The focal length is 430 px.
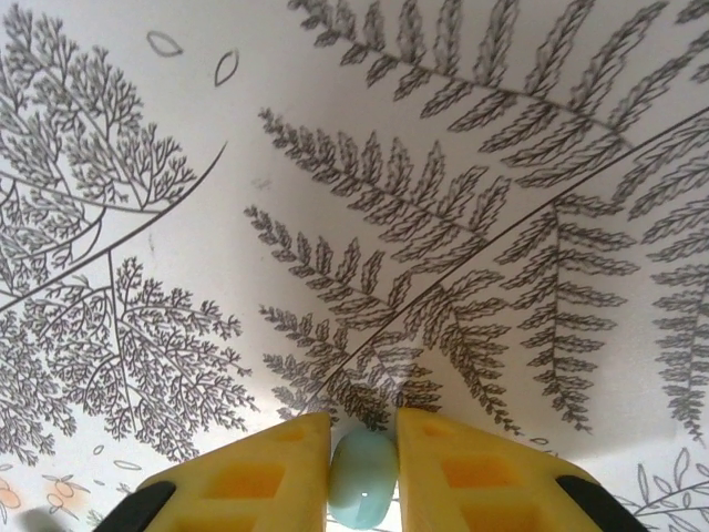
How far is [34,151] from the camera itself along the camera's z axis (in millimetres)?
90

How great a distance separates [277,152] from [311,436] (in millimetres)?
51

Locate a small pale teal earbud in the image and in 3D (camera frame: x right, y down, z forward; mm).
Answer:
[365, 478], at (1, 42, 85)

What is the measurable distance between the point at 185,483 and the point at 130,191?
57 mm

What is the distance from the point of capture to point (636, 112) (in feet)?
0.20

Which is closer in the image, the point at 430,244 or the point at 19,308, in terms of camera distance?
the point at 430,244

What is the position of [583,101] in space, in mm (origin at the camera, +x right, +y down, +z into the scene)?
(33, -24, 62)

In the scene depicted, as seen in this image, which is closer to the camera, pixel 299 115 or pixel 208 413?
pixel 299 115

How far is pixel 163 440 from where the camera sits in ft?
0.38

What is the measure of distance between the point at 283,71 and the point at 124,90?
3.2 centimetres

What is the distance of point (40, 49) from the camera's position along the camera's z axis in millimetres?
81

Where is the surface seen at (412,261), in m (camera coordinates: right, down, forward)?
(0.010, -0.001, 0.078)

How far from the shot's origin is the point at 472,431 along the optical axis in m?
0.08

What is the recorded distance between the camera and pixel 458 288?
3.06 inches

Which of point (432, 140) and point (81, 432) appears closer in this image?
point (432, 140)

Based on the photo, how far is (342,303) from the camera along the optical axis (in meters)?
0.09

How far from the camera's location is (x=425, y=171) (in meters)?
0.07

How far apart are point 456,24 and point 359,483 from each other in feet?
0.27
